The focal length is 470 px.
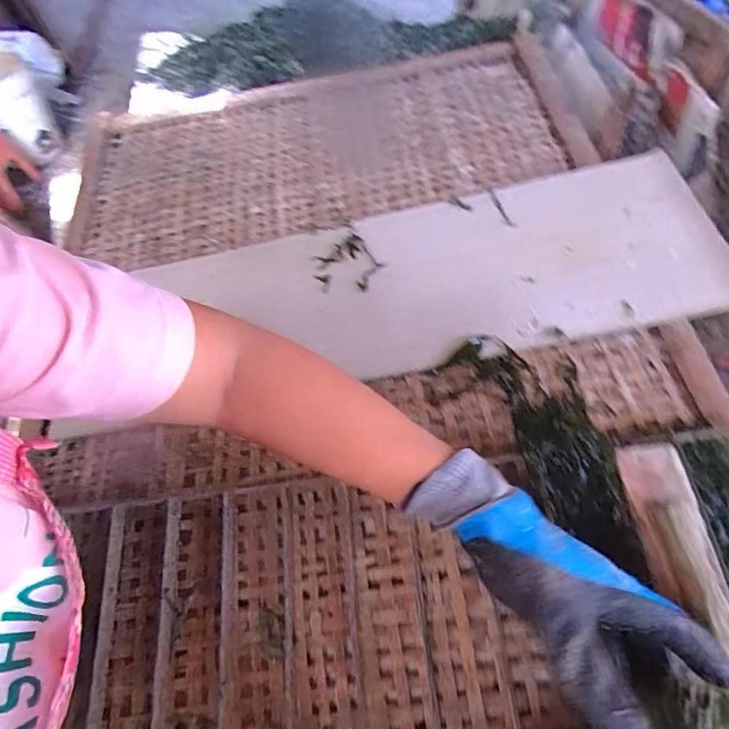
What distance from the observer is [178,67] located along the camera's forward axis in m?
1.08

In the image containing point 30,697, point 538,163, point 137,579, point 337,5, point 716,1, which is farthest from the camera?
point 337,5

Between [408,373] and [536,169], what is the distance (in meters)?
0.37

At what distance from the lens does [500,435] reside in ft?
1.55

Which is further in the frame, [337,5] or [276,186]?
[337,5]

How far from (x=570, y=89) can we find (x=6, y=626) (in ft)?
3.46

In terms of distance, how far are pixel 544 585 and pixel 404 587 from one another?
0.598 ft

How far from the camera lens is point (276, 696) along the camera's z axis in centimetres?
40.9

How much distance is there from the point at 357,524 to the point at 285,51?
92.2 centimetres

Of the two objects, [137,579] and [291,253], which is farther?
[291,253]

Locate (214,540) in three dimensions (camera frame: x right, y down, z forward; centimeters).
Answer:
(-15.4, 18.0, 48.1)

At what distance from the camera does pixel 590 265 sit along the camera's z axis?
1.811ft

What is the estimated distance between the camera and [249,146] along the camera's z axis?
77.0cm

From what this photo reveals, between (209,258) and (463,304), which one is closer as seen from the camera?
(463,304)

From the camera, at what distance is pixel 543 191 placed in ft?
2.00

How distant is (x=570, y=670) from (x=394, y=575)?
0.641 feet

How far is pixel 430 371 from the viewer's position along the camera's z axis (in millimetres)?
524

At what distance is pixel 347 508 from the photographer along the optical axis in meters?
0.46

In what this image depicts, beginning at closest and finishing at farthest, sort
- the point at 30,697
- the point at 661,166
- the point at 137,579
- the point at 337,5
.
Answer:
the point at 30,697 < the point at 137,579 < the point at 661,166 < the point at 337,5

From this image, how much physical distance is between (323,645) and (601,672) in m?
0.25

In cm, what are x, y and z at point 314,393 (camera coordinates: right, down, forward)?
(-3.3, 2.0, 31.2)

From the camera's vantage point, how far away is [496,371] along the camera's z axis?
1.669 ft

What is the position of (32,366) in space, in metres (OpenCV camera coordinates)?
(-0.151, 0.001, 0.214)
